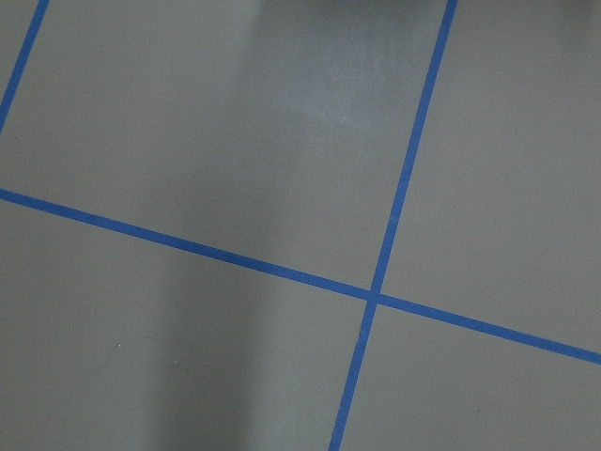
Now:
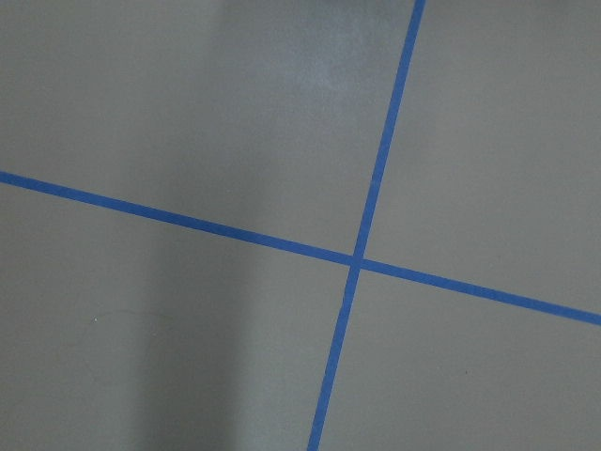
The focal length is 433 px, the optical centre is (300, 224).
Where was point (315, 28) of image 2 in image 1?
[339, 67]
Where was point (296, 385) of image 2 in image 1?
[310, 416]
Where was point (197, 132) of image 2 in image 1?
[222, 165]
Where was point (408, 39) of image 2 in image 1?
[429, 80]
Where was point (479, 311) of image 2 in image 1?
[493, 349]
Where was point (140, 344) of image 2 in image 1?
[160, 370]
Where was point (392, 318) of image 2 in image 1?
[407, 353]
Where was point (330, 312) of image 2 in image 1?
[345, 345]
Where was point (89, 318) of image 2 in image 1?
[112, 343]
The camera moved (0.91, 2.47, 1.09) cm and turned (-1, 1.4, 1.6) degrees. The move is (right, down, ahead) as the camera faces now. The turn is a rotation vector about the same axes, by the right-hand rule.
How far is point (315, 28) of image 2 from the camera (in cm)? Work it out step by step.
Same point in image 1: (339, 67)
Lens distortion: small
Corrected for the turn = (339, 67) rotated by (1, -1.4, -1.6) degrees = (324, 58)
Shift in y = 58 - 28 = 30 px
Pixels from centre = 58 - 224 = -166 px
Depth = (focal length * move down - pixels from centre * move ahead) / shift = (433 * 2.47 - (-166) * 1.09) / 30 = (1069.51 - (-180.94)) / 30 = 1250.45 / 30 = 41.7 cm
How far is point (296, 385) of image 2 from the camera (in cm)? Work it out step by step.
Same point in image 1: (310, 416)
Lens distortion: small
Corrected for the turn = (310, 416) rotated by (1, -1.4, -1.6) degrees = (305, 407)
Shift in y = 407 - 385 = 22 px
Pixels from centre = 407 - 224 = 183 px
Depth = (focal length * move down - pixels from centre * move ahead) / shift = (433 * 2.47 - 183 * 1.09) / 22 = (1069.51 - 199.47) / 22 = 870.04 / 22 = 39.5 cm
